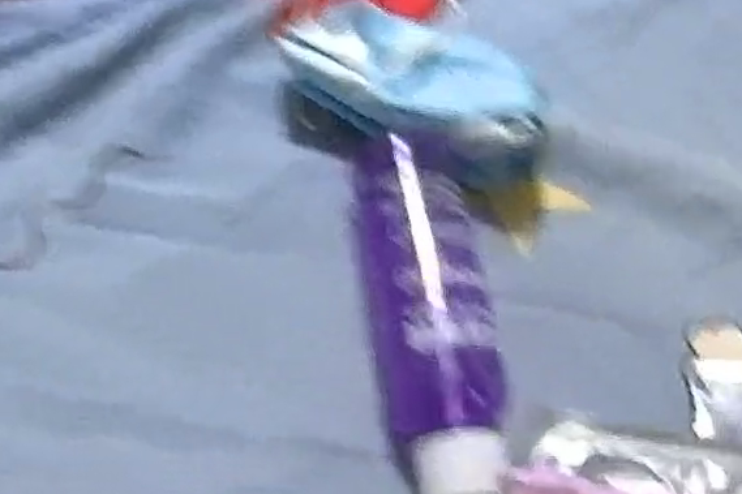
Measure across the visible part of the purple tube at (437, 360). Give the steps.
Actual span ≈ 3.2 cm
Edges: (376, 371), (497, 351)
Span in the image = √((497 − 376)² + (371 − 351)²) = 123 px
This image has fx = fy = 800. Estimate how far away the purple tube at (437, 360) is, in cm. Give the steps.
Depth = focal length × actual span / span in the image = 800 × 3.2 / 123 = 20.8 cm
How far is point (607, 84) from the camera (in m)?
0.274
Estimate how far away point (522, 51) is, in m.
0.280
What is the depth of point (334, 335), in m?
0.227
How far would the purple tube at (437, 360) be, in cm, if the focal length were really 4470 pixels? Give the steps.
Depth = focal length × actual span / span in the image = 4470 × 3.2 / 123 = 116.3 cm
